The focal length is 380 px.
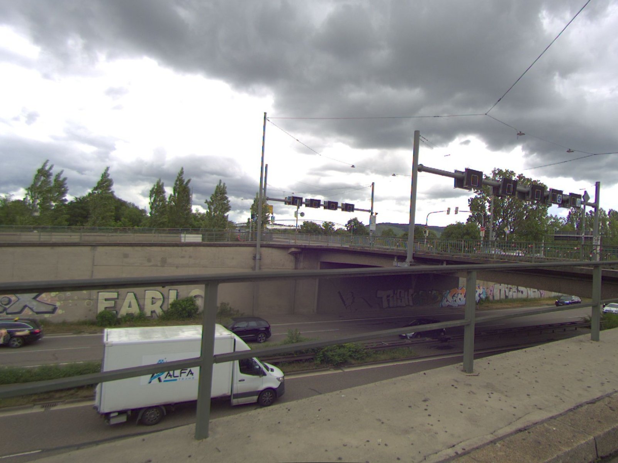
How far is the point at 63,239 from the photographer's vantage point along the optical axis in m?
33.9

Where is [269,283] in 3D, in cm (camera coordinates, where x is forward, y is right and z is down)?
(3625, -374, 475)

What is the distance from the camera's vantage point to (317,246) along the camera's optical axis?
38.4m

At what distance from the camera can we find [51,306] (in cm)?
2838

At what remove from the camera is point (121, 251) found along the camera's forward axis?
1199 inches

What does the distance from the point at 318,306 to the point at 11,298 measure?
24483mm

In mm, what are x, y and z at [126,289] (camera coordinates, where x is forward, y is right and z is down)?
(30543, -14400, 4431)

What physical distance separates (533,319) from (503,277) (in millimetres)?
23046

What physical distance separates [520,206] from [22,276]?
7989 cm

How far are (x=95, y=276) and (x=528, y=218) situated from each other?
77976 millimetres

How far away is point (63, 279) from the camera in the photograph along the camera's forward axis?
28.6 metres

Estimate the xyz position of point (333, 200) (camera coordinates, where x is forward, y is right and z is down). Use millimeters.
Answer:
(59504, 3943, -4624)

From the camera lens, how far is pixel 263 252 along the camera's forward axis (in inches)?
1416

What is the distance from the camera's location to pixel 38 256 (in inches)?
1101

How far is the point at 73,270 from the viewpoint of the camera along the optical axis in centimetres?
2893

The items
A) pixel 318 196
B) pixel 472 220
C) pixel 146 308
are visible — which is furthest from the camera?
pixel 472 220

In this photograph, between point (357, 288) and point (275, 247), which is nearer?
point (275, 247)

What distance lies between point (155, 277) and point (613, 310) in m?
45.9

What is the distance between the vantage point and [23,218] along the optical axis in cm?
3579

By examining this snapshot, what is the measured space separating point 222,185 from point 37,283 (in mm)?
21994

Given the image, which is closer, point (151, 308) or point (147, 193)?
point (151, 308)

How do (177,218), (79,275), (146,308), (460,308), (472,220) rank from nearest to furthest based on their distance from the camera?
(79,275) < (146,308) < (460,308) < (177,218) < (472,220)

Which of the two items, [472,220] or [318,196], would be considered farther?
[472,220]
